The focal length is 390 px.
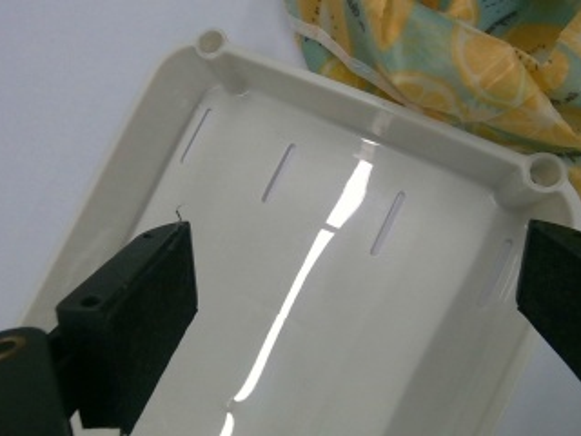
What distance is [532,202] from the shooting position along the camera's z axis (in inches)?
6.40

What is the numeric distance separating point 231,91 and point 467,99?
0.435 ft

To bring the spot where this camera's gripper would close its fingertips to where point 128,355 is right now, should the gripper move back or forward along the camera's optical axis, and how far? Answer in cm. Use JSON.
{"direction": "back", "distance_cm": 4.2}

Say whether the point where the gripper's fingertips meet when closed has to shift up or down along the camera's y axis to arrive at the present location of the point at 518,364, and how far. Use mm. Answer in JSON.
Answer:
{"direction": "down", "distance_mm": 50}

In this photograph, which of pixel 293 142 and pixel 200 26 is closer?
pixel 293 142

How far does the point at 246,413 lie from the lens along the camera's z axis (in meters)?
0.197

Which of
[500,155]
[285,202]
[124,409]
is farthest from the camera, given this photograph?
[285,202]

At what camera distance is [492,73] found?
13.2cm

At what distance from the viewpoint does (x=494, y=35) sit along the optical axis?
0.190 metres

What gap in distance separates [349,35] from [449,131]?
0.193 feet

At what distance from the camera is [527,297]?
0.088 meters

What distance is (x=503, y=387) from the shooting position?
14.7cm

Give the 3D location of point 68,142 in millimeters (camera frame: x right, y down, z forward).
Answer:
(-138, -47, 251)

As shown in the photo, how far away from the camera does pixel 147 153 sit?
0.216m

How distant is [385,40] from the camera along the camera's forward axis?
0.144 m

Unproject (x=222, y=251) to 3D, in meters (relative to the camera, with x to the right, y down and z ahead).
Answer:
(-0.036, 0.018, 0.213)

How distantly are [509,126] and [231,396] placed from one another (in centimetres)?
17.8

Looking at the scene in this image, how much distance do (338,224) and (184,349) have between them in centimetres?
10.5

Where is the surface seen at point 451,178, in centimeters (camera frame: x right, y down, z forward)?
(8.0, -1.9, 19.1)

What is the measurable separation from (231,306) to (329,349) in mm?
55

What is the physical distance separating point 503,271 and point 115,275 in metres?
0.169

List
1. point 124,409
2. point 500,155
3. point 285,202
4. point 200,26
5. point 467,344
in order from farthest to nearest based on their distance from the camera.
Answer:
point 200,26, point 285,202, point 467,344, point 500,155, point 124,409

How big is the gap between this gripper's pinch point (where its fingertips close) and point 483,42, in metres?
0.088

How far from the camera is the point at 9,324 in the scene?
0.787 ft

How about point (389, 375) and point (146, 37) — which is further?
point (146, 37)

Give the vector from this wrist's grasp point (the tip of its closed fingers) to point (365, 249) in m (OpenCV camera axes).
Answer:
(0.021, 0.009, 0.084)
